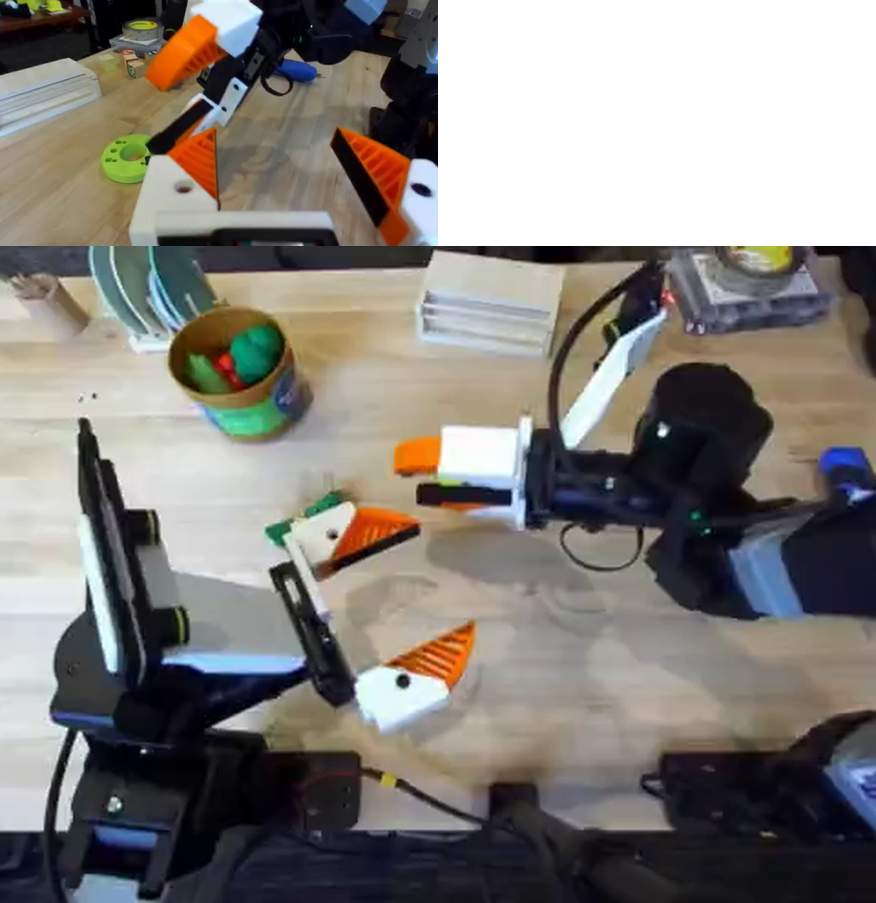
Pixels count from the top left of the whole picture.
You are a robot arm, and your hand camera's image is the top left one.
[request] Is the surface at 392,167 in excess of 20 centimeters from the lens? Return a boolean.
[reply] false
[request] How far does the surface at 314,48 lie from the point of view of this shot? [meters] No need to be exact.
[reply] It's 0.29 meters away.
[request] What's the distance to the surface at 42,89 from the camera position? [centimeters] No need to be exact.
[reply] Depth: 45 centimeters.
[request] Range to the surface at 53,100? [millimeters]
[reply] Depth: 468 millimeters.
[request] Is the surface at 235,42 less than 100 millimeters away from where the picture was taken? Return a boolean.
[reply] false
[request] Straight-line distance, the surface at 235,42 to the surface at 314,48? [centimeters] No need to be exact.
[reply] 14 centimeters
